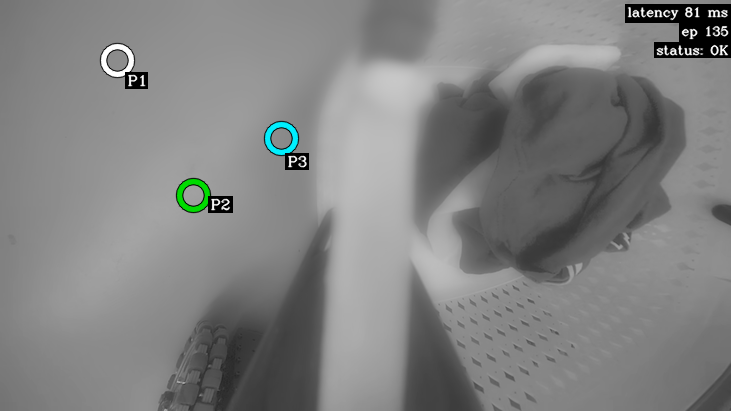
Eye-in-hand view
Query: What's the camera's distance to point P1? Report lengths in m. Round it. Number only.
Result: 0.19
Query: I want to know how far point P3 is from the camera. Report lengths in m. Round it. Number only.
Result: 0.23
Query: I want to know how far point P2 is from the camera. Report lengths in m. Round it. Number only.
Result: 0.22
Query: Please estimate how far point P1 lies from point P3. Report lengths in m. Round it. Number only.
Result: 0.13
